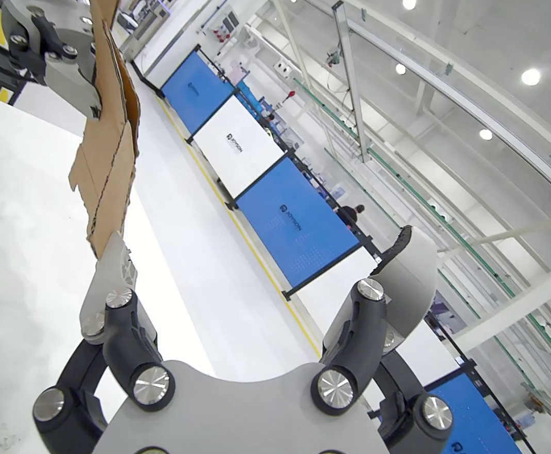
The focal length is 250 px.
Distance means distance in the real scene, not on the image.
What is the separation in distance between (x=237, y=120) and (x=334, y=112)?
101.21 inches

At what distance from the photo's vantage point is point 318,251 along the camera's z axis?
2921mm

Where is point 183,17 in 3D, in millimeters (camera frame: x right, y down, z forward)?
(-1229, -2774, 2979)

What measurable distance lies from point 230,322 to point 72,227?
1.457m

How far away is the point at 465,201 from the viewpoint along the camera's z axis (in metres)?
4.705

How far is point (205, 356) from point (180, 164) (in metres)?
2.664

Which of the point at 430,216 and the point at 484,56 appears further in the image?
the point at 430,216

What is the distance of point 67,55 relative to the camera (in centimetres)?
15.2

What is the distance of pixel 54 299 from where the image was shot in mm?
298

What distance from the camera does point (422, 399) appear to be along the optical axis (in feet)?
0.238

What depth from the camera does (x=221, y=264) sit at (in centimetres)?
206.3

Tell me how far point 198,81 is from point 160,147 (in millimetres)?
1595

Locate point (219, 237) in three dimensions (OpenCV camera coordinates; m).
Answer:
(-0.581, 0.114, 2.356)

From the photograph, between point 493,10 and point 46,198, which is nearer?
point 46,198

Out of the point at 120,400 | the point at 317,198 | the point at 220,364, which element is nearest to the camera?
the point at 120,400

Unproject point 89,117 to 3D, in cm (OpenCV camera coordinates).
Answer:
(-13.5, -7.8, 16.0)

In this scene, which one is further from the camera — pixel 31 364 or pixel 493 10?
pixel 493 10

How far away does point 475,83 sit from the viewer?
3369mm

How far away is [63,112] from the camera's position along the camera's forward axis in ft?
5.410

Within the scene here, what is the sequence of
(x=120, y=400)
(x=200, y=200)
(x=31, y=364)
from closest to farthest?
(x=31, y=364), (x=120, y=400), (x=200, y=200)

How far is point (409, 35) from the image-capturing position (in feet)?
11.611

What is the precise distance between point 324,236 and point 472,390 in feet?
6.453

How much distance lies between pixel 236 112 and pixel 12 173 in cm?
346.1
